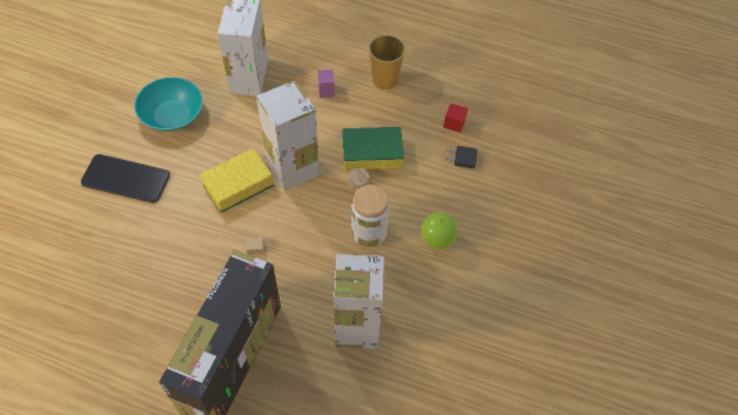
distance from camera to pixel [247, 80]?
145 cm.
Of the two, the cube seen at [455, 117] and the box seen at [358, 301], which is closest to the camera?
The box.
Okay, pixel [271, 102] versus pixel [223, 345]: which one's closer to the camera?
Pixel [223, 345].
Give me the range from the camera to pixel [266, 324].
120 cm.
